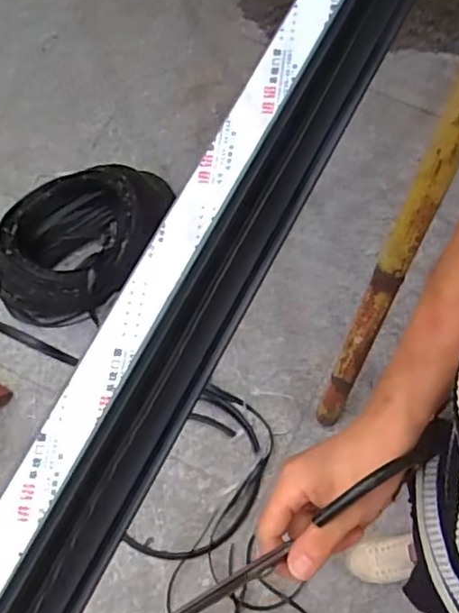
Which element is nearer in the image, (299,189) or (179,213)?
(179,213)

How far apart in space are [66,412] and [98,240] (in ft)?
4.61

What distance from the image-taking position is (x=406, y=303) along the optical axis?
1528mm

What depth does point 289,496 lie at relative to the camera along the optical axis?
390 millimetres

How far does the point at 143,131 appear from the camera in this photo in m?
1.84

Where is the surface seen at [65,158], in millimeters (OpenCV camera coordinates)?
(-479, -434, 1858)

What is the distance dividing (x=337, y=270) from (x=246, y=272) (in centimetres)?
124.3

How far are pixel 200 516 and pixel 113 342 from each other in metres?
1.18

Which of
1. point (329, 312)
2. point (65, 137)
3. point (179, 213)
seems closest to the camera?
point (179, 213)

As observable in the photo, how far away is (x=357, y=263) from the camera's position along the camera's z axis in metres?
1.63

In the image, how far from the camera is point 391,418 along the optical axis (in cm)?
39.5

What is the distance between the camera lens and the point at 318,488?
1.263ft

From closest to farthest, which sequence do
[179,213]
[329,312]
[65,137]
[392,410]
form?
[179,213] < [392,410] < [329,312] < [65,137]

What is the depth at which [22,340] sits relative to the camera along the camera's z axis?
1628 mm

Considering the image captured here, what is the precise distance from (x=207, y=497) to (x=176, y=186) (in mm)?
881

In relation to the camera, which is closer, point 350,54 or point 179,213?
point 179,213

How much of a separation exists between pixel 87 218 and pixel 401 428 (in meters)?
1.39

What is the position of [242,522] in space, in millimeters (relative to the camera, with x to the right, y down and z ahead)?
(33, 522, 1381)

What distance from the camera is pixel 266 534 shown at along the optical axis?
1.278ft

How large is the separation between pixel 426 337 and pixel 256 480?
3.454 feet

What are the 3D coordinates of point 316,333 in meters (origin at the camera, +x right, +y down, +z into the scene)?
(0.243, 0.079, 1.584)

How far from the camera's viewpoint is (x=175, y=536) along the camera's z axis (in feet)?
4.59

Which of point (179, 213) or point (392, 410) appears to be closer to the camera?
point (179, 213)
